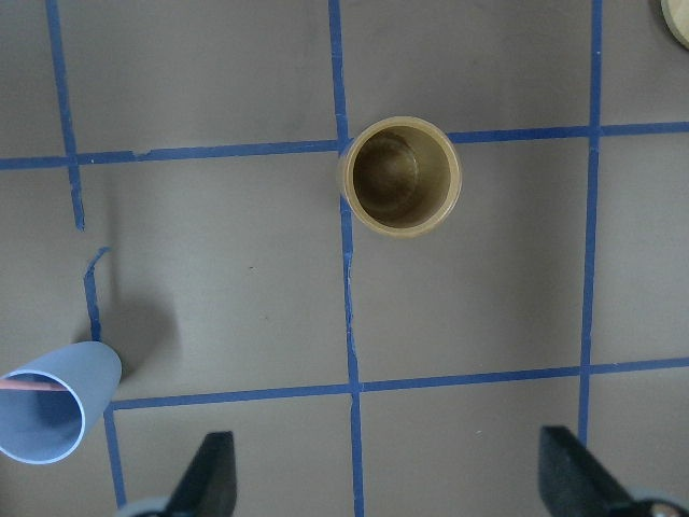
In this picture, the cup seen at (x=54, y=415) is left of the gripper or right? Format: JSON

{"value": "left"}

Suppose you drive the end effector forward by 40 centimeters. Would you still come up short of the cup seen at (x=54, y=415)? Format: JSON

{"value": false}

